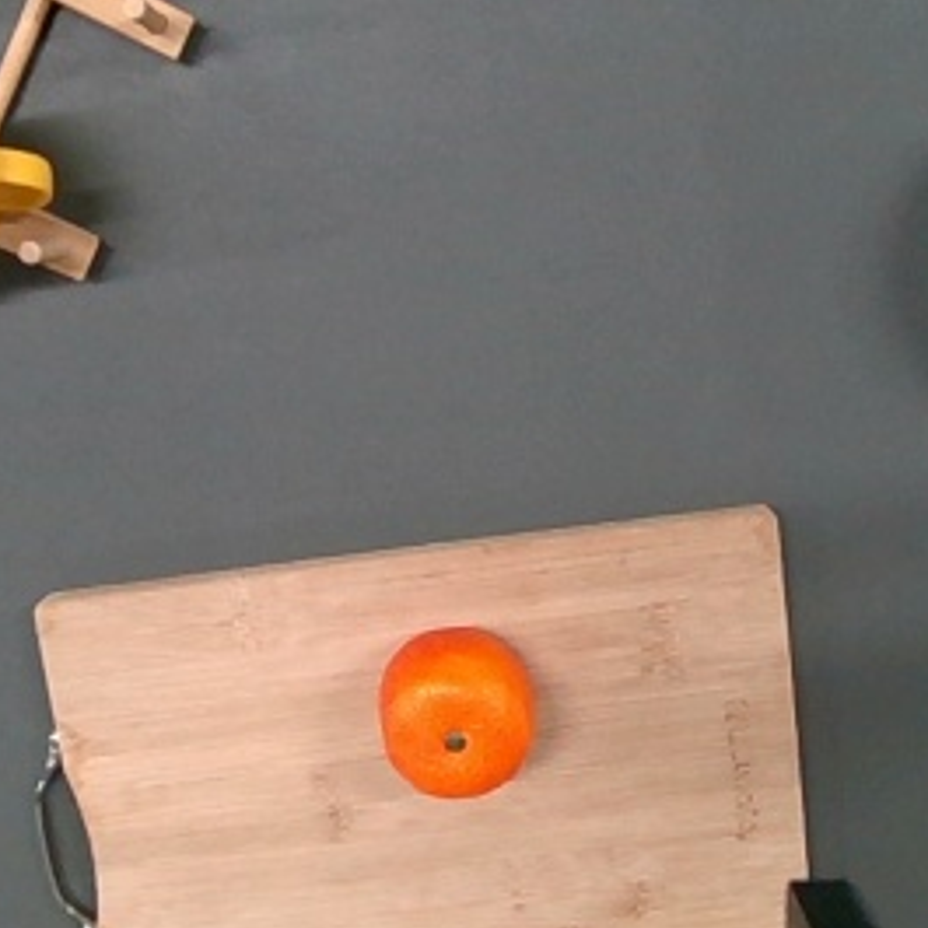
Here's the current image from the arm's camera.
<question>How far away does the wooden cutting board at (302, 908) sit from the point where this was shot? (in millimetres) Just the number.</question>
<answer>629</answer>
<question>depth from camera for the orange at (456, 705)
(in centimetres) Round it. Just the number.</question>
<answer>55</answer>
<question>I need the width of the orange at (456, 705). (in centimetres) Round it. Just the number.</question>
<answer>6</answer>
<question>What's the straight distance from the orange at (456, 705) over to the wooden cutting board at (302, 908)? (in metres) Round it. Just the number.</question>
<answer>0.15</answer>
